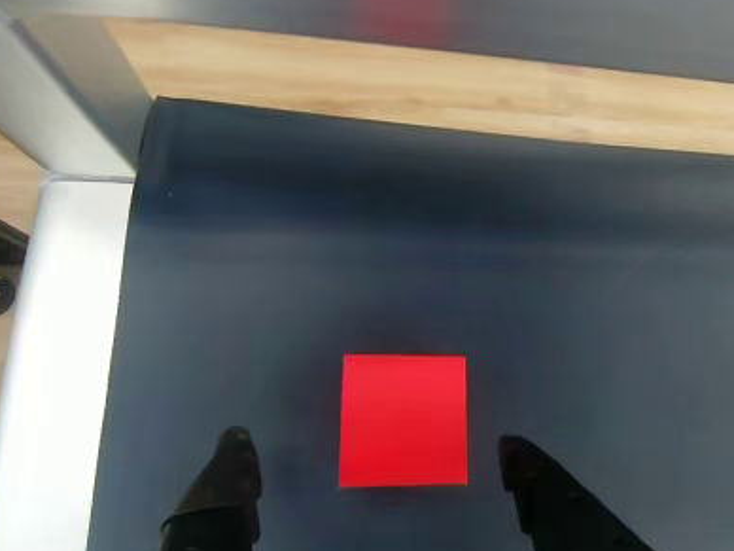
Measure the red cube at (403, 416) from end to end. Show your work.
Actual size ≈ 3.0 cm
Endpoints: (403, 355), (403, 485)
Size in the image = 485 - 355 = 130 px
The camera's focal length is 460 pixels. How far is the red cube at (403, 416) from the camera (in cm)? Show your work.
Distance from the camera = focal length × actual size / size in the image = 460 × 3.0 / 130 = 10.6 cm
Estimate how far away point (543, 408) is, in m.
0.147
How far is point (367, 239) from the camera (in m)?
0.150
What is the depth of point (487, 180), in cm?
16.1
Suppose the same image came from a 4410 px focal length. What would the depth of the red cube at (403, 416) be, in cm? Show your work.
Distance from the camera = focal length × actual size / size in the image = 4410 × 3.0 / 130 = 101.8 cm
